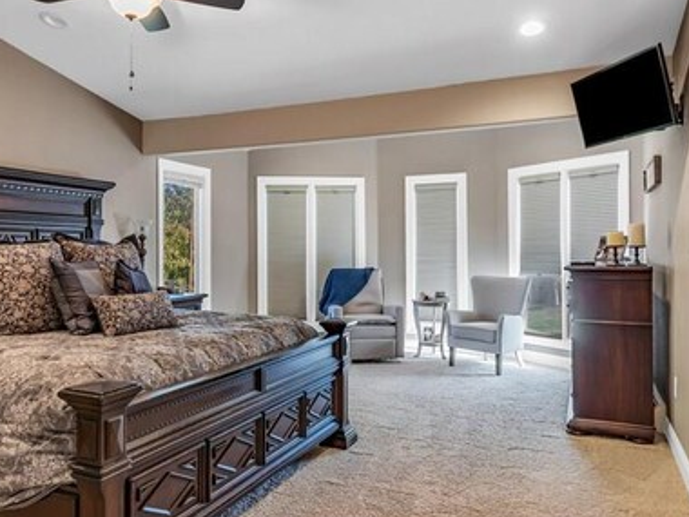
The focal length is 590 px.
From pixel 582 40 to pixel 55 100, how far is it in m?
3.99

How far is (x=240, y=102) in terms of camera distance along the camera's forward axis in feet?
16.9

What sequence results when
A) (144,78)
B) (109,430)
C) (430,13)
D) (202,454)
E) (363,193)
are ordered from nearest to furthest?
(109,430) → (202,454) → (430,13) → (144,78) → (363,193)

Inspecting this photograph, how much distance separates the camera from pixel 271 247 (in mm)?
7422

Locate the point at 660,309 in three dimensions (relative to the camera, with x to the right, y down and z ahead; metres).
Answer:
(2.29, 0.36, 4.43)

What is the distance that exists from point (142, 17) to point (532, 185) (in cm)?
503

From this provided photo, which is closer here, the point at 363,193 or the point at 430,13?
the point at 430,13

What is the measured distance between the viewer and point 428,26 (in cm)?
381

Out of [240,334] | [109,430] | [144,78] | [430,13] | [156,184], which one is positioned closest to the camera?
[109,430]

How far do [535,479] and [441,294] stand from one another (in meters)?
3.72

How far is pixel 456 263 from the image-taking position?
731 centimetres

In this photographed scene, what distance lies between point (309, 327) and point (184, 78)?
8.11 ft

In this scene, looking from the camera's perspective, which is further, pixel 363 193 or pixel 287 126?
pixel 363 193

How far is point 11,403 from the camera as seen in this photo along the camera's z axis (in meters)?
2.09

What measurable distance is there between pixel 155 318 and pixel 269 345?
2.06ft

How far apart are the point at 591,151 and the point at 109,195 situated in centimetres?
475

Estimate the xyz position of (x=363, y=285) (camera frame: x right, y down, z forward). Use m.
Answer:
(0.21, 0.31, 6.95)

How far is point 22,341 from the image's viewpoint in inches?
107

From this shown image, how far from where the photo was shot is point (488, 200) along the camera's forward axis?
7108 millimetres

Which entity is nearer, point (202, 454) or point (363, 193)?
point (202, 454)

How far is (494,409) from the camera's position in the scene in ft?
15.5

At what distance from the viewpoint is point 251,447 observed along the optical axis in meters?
2.88

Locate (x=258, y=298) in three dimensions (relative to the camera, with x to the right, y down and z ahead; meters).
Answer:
(-1.08, 0.49, 7.31)
